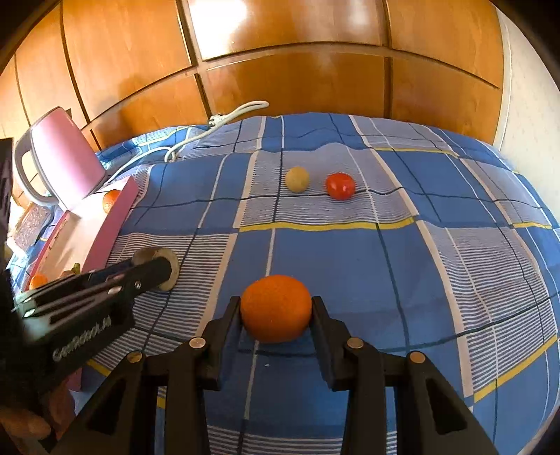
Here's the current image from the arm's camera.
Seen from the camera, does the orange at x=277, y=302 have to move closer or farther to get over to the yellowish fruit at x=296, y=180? Farther
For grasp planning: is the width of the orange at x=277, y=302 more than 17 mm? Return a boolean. True
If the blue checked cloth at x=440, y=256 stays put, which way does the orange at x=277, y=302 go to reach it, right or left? Right
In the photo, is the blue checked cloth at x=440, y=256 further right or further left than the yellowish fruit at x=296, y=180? Right
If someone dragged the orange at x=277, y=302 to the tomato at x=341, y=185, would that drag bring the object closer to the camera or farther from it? Farther
